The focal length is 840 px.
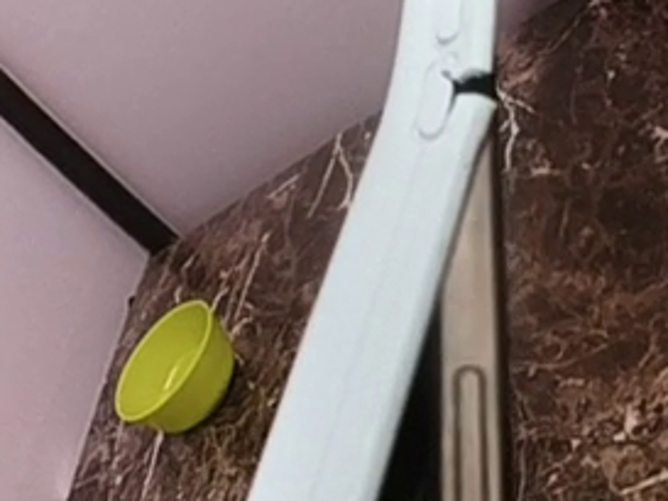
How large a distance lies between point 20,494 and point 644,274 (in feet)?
1.967

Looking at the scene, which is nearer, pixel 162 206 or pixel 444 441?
pixel 444 441

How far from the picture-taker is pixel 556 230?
1.670ft

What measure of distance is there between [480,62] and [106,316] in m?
0.894

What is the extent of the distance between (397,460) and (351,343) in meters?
0.013

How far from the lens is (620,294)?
439 mm

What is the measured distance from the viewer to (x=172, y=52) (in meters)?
0.887

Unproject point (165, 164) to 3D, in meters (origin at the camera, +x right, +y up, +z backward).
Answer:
(-0.203, 0.100, -0.991)

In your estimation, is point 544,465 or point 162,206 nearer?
point 544,465

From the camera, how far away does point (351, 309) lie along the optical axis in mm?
79

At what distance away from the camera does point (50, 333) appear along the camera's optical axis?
33.87 inches

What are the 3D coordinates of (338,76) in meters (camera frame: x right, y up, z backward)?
(0.004, 0.184, -0.881)

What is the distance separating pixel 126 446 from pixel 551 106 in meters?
0.460

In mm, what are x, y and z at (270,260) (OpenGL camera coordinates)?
(-57, -9, -754)

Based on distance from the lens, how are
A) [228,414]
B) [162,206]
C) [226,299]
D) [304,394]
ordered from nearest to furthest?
[304,394], [228,414], [226,299], [162,206]

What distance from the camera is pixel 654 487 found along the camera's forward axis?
34.8cm

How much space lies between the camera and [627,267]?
1.470 ft

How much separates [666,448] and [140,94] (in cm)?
73.1

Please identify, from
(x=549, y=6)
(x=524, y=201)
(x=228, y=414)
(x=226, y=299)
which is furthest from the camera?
(x=226, y=299)

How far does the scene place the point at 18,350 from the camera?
817mm

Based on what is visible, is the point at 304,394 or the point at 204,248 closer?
the point at 304,394

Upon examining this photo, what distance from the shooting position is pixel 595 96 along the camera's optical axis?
0.572 meters
